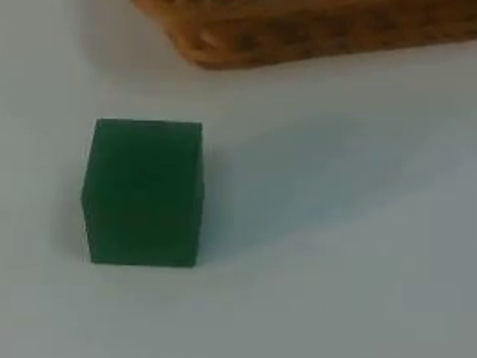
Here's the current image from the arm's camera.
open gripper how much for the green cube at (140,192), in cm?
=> 5.5
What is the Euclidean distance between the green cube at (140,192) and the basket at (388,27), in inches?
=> 7.4
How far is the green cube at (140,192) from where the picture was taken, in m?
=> 0.466
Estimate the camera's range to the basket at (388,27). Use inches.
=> 22.5
